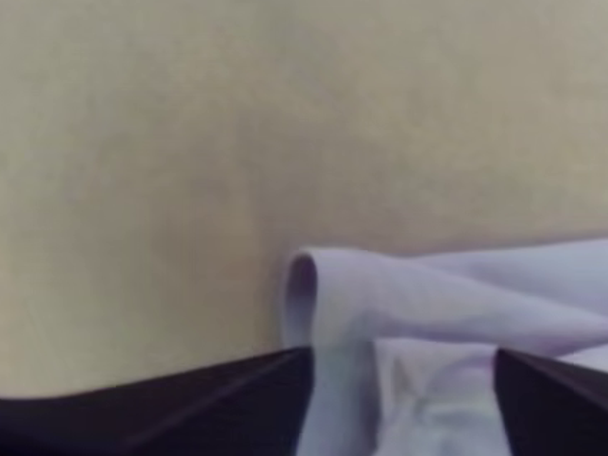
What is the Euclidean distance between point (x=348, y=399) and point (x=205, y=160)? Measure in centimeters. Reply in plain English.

Close to 8.1 centimetres.

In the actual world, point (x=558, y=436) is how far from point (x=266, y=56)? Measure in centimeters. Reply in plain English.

12.8 centimetres

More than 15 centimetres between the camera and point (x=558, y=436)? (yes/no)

No.

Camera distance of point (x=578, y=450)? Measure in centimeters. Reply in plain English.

6.1 centimetres.

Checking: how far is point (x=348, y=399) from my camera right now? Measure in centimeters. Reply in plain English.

That's 13.8 centimetres.

